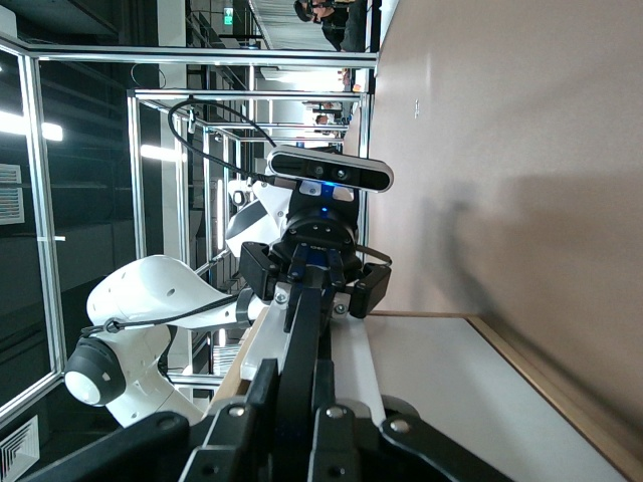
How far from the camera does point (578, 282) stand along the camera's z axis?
0.724 ft

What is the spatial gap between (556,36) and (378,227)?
86.9 cm

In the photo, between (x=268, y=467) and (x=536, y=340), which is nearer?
(x=268, y=467)

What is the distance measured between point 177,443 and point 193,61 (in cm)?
135.2

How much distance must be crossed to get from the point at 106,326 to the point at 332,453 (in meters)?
0.498

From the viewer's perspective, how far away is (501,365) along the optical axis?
0.863ft

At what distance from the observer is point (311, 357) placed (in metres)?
0.158

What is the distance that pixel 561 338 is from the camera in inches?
9.28

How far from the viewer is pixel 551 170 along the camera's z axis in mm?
250

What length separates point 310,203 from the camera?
1.068 ft

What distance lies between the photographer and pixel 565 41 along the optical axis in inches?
9.41

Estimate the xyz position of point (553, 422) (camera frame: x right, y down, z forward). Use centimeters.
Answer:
(11.8, 9.2, 19.8)

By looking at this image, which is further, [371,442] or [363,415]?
[363,415]

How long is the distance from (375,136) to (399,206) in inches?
21.00

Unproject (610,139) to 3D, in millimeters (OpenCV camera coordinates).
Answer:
(147, -53, 198)

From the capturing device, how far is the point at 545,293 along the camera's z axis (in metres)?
0.254

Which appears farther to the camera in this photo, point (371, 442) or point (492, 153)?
point (492, 153)

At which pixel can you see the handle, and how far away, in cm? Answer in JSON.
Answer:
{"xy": [306, 331], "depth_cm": 17.9}
